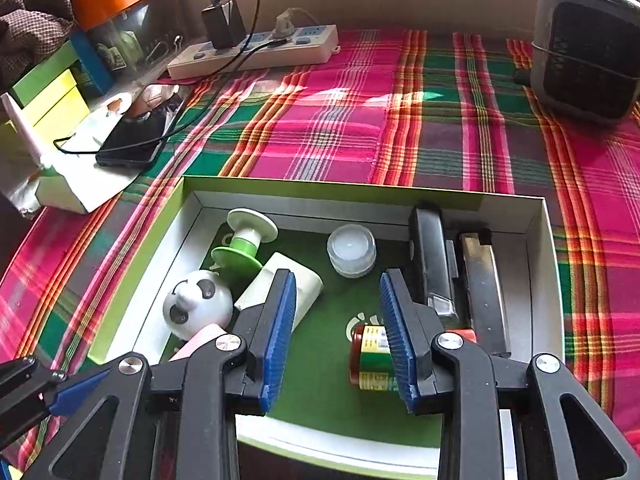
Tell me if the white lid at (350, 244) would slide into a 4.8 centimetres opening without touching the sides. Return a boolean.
True

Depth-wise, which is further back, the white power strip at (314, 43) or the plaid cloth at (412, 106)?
The white power strip

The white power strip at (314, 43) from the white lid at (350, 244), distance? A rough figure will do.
28 centimetres

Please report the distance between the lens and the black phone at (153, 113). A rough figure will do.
34 centimetres

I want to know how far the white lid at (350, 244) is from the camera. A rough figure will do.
18 centimetres

